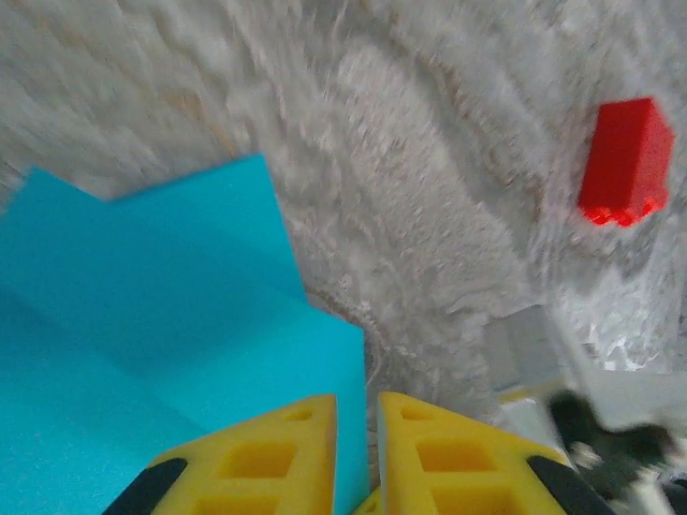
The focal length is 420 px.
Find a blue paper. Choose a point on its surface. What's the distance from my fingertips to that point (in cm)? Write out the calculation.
Where the fingertips would meet: at (354, 416), depth ≈ 9.3 cm
Blue paper: at (228, 349), depth ≈ 12.3 cm
Forward = object depth − fingertip depth = 12.3 − 9.3 = 3.0 cm
Right of the fingertips ≈ -3.7 cm
Down from the fingertips ≈ -0.8 cm
Straight-line distance = √(forward² + right² + down²) = √(3.0² + (-3.7)² + (-0.8)²) = 4.8 cm
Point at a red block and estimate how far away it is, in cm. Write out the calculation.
Location: (624, 185)
Opposite edges: (620, 225), (633, 100)
Apparent size = √((633 − 620)² + (225 − 100)²) = 126 px
Physical size ≈ 8.3 cm
Distance = focal length × physical size / apparent size = 420 × 8.3 / 126 = 27.7 cm
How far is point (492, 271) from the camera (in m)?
0.230
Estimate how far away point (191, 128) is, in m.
0.120
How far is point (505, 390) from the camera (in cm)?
12.2
